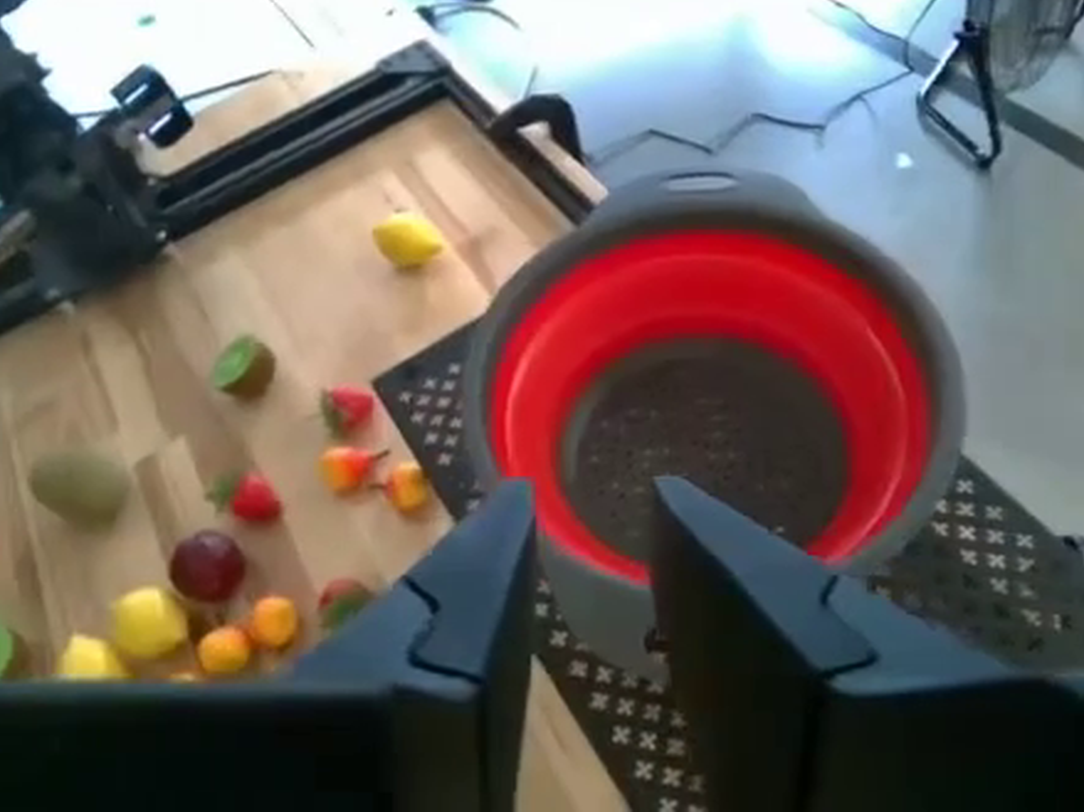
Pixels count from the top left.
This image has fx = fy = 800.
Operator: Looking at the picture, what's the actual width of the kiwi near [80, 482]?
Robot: 6.6 centimeters.
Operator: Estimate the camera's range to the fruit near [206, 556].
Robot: 52.3 centimeters.
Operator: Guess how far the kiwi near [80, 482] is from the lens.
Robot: 57.5 centimeters.
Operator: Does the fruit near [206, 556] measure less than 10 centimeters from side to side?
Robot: Yes.
